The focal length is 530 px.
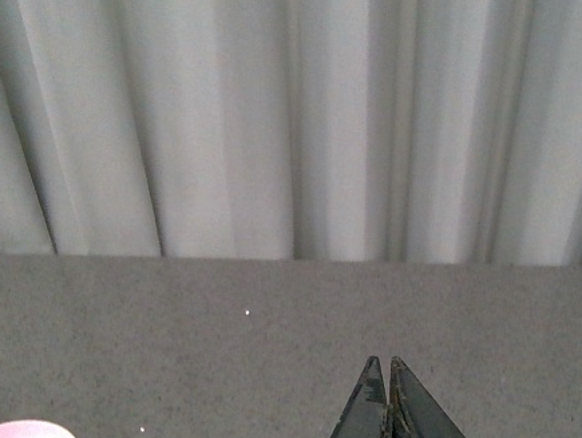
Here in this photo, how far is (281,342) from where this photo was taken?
1.783 feet

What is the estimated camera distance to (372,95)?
1.926ft

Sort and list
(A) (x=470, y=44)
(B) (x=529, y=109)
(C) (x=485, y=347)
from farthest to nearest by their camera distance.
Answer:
(B) (x=529, y=109) → (A) (x=470, y=44) → (C) (x=485, y=347)

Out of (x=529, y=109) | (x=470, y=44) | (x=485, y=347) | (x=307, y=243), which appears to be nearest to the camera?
(x=485, y=347)

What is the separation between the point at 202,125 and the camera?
24.06 inches

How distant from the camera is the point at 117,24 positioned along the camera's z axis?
0.576 metres

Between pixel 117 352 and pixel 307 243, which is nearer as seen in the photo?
pixel 117 352

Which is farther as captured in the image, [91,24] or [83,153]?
[83,153]

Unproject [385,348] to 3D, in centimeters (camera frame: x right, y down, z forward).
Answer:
(9.6, 13.1, 52.7)

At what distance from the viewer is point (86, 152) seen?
62.8cm

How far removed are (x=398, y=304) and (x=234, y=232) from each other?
0.733ft

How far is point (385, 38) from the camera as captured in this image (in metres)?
0.572

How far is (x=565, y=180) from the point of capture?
0.618 metres

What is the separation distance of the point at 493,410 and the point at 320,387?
155 millimetres

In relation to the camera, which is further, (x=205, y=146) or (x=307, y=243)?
(x=307, y=243)

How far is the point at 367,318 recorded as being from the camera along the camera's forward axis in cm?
57.3

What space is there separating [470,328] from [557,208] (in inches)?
8.26

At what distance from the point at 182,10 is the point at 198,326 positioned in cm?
32.5

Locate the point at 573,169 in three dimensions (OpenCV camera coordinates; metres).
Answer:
(0.332, -0.059, 0.608)

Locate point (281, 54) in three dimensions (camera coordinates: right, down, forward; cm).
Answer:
(-0.9, -17.5, 58.2)

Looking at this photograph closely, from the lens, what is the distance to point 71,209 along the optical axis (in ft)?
2.245

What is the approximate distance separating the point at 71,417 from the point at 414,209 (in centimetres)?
45.0

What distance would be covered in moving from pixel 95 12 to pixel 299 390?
0.423 metres
